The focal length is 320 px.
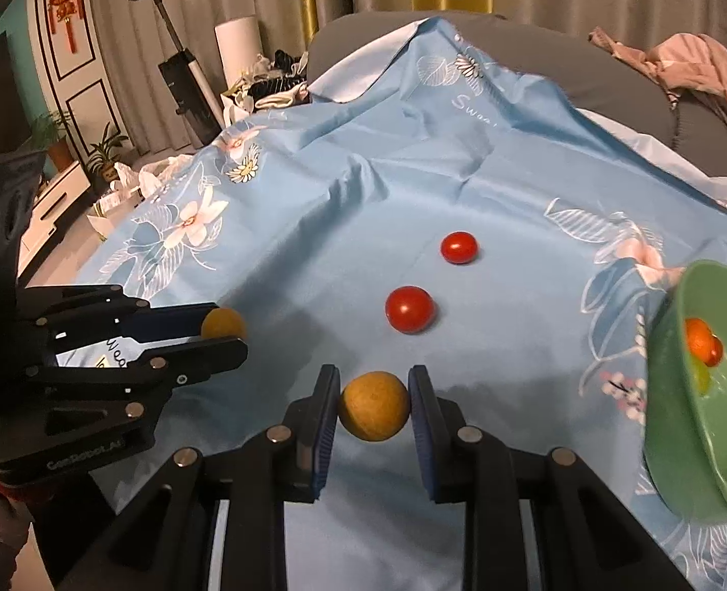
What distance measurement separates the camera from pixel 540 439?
0.15 metres

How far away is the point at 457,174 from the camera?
0.27 m

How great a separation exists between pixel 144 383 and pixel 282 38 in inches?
51.78

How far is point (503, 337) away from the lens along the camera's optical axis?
19.8 centimetres

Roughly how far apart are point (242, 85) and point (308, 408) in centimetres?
86.5

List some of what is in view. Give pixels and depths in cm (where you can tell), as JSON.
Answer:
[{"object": "vacuum", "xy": [184, 77], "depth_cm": 89.3}, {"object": "white roll", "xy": [239, 51], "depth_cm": 80.0}, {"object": "green bowl", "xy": [702, 452]}]

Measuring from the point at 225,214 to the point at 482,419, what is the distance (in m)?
0.31

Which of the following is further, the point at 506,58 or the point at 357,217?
the point at 506,58

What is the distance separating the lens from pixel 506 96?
38.1cm

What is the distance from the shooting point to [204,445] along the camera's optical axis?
148 mm

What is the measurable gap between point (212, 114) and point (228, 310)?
1.39 metres

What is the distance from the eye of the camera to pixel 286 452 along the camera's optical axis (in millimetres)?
73

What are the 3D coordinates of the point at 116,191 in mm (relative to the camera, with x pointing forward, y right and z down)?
(622, -678, -281)

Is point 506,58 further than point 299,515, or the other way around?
point 506,58

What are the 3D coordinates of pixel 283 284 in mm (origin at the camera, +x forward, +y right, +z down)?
(237, -62, -8)

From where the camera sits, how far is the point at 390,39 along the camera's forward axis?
427mm

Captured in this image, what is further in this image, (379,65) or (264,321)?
(379,65)

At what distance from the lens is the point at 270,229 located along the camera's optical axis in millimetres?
286
